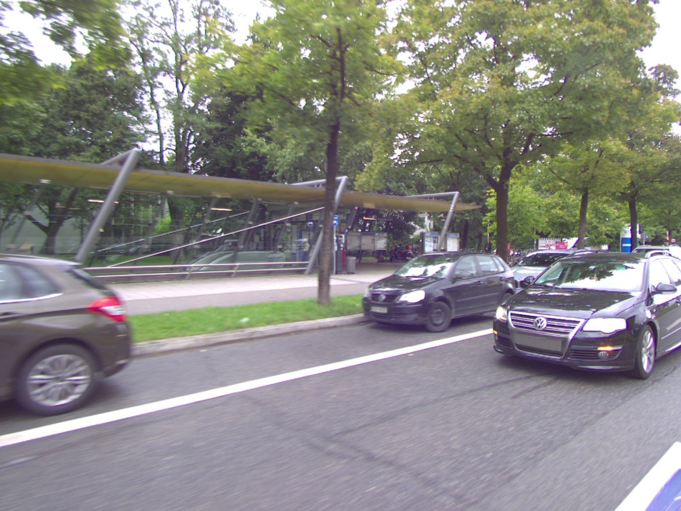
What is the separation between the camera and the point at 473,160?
50.8ft

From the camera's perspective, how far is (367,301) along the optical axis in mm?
8517

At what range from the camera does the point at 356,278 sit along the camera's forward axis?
17.2 metres

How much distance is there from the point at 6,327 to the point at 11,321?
0.31ft

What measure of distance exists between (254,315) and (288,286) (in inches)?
215

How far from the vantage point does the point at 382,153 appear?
13555 mm

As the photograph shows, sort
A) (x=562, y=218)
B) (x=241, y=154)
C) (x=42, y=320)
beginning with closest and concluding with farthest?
(x=42, y=320) < (x=562, y=218) < (x=241, y=154)

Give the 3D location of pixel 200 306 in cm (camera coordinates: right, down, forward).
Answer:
(-303, 105, 961)

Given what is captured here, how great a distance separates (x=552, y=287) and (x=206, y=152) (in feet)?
125

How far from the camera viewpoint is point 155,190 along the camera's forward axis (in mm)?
15304

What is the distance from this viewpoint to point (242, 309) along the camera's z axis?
9.27 meters

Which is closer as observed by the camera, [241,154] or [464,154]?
[464,154]

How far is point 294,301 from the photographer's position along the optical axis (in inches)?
411

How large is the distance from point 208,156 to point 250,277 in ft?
66.1

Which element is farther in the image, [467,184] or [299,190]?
[467,184]

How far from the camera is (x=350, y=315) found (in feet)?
30.8

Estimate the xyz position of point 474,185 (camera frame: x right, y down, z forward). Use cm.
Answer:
(1260, -636, 4200)

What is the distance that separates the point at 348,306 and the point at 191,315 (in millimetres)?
3296

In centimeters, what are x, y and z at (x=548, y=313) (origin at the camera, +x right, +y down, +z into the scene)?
(252, 68, 544)

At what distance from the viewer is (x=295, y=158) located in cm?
2486

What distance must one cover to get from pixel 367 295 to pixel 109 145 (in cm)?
2657

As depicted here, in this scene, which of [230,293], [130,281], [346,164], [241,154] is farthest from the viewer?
[241,154]

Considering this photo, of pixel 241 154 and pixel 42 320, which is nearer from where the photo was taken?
pixel 42 320
